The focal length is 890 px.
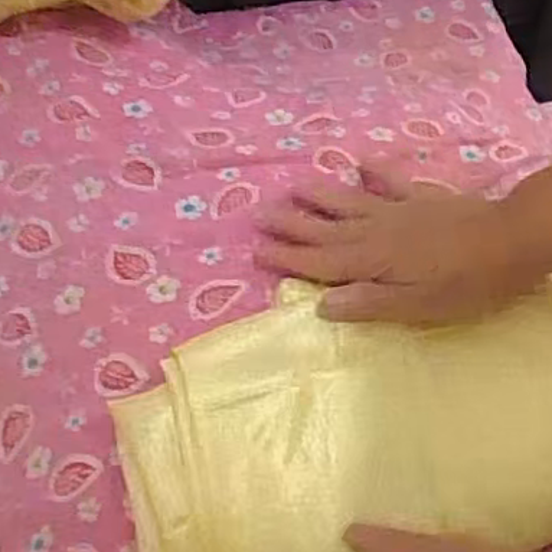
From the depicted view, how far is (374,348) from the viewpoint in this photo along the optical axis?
462 millimetres

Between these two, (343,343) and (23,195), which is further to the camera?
(23,195)

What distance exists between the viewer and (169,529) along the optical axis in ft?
1.428

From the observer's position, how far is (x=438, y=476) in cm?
43.1

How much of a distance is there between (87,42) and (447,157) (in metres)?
0.265

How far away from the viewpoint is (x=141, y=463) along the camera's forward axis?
1.465ft

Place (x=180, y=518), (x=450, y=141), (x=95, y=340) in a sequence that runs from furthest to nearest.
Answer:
(x=450, y=141) > (x=95, y=340) > (x=180, y=518)

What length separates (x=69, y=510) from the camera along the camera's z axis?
48.7cm

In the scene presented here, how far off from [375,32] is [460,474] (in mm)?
427

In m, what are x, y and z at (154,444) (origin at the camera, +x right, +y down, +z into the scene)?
(-0.057, 0.081, 0.448)

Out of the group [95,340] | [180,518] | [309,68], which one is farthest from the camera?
[309,68]

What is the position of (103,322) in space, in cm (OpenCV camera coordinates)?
(-9.5, 2.5, 51.7)

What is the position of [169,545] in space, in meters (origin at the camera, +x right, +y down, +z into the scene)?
(-0.048, 0.124, 0.433)

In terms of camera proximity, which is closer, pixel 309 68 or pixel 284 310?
pixel 284 310

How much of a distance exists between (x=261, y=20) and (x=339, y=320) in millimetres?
362

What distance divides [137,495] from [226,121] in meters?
0.252

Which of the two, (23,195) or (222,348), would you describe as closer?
(222,348)

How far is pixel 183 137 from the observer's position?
1.872ft

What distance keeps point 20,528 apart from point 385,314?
0.223 m

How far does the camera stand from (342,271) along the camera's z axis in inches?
19.19

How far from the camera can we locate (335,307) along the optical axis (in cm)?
47.5

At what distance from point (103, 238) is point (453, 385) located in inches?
8.83

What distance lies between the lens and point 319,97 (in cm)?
66.5
